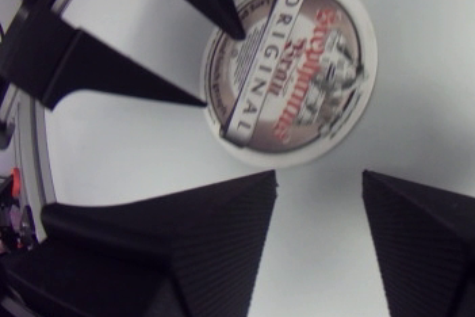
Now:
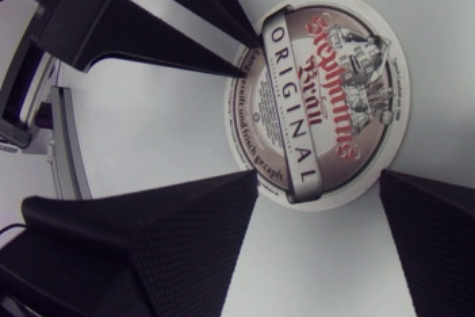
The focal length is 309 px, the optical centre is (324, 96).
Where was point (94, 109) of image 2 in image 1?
hidden
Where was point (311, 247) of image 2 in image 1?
[275, 301]
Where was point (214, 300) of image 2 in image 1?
on the gripper
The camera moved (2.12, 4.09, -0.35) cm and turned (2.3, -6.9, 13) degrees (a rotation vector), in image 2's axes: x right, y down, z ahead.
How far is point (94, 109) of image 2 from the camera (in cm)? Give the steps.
Same point in image 1: hidden, so can't triangulate
Estimated depth ≈ 30.4 cm
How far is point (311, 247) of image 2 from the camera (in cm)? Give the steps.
Same point in image 1: (275, 301)
Lens distortion: too large to triangulate
Estimated depth ≈ 13.0 cm
